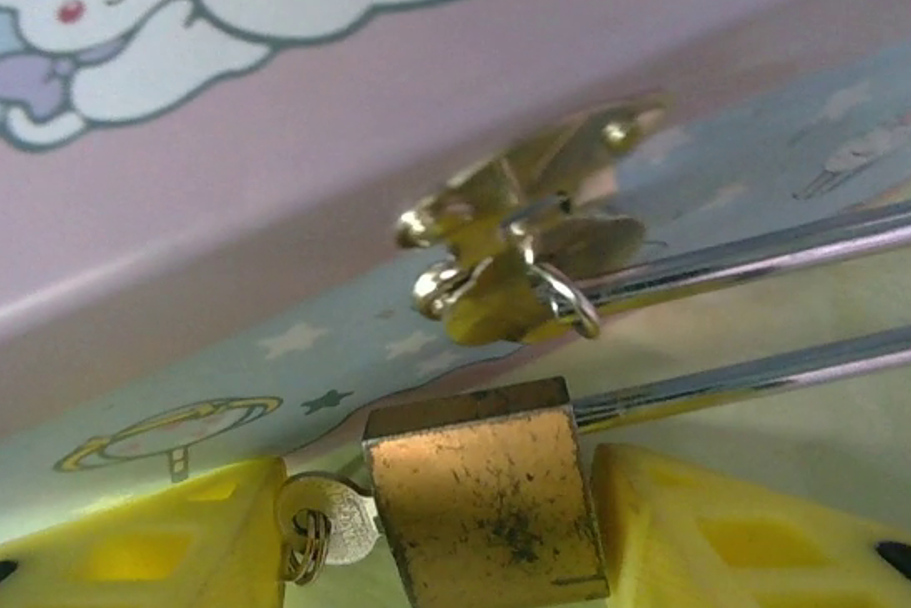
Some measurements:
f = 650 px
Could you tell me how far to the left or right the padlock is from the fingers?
0.4 cm to the right
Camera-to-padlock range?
About 7.9 cm
